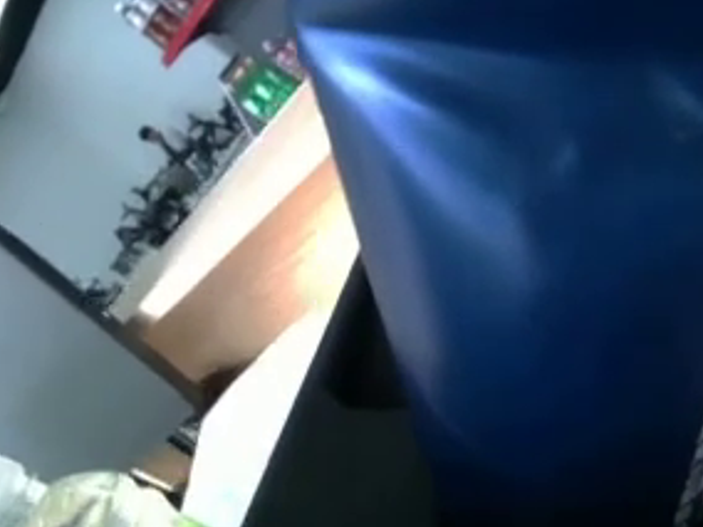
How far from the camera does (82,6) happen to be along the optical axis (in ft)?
13.537

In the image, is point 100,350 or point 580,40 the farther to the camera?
point 100,350

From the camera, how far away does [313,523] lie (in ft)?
0.246

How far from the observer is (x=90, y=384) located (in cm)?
69.3

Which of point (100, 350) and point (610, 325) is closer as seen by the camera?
point (610, 325)

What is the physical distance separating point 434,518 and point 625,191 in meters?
0.038

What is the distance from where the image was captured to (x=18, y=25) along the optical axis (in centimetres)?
440.0

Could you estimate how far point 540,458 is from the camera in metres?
0.064

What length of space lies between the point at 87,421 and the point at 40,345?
0.266 feet

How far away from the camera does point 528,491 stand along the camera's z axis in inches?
2.62

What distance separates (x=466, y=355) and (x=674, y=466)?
0.79 inches

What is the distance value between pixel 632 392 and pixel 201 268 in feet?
1.935

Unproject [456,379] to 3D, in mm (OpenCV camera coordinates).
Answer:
(8, 9, 61)

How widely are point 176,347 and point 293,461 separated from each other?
0.657 metres

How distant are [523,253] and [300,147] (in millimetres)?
462

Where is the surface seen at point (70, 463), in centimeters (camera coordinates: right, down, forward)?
(-23.6, 17.0, 76.2)

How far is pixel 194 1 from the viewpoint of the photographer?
83.97 inches

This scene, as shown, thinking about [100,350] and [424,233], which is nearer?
[424,233]

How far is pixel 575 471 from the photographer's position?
6.4 centimetres

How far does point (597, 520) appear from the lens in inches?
2.67

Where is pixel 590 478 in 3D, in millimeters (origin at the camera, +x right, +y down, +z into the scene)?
(19, 17, 64)
